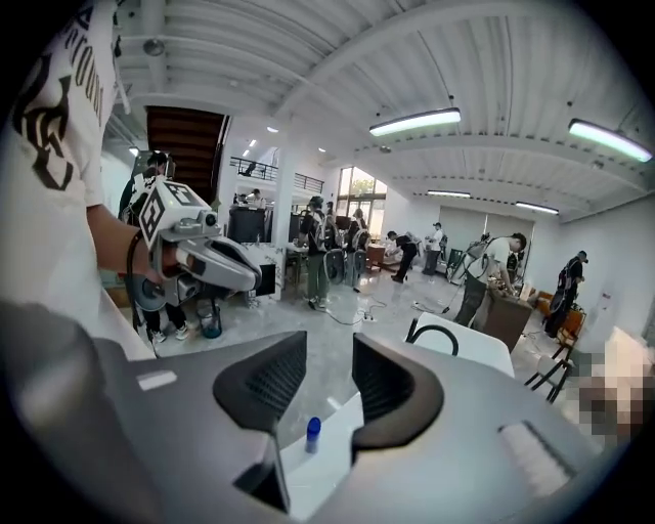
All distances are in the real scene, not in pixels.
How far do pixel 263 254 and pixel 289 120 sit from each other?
228.6 cm

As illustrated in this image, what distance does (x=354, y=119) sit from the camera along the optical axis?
79.90 inches

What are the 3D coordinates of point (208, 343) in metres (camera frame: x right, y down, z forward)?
(-1.189, 0.852, 1.128)

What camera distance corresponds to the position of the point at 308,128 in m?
2.430

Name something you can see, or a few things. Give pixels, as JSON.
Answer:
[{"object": "bottle", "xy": [313, 434]}, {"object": "hall", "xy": [481, 271]}]

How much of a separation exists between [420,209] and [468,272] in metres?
3.884

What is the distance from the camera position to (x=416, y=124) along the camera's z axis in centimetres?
140.9

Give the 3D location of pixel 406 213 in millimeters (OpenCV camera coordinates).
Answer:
(2721, -1514, 5097)

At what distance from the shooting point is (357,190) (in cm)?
532.3

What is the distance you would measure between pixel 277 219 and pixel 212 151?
2021mm

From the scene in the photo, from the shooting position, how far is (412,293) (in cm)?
324.5

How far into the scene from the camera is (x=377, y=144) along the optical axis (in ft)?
9.050

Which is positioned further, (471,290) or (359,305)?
(359,305)

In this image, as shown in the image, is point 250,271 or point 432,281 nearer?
point 250,271

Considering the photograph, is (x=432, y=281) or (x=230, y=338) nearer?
(x=230, y=338)

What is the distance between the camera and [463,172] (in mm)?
2732

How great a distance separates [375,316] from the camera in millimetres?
2166

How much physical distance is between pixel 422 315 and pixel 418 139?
2.870 meters
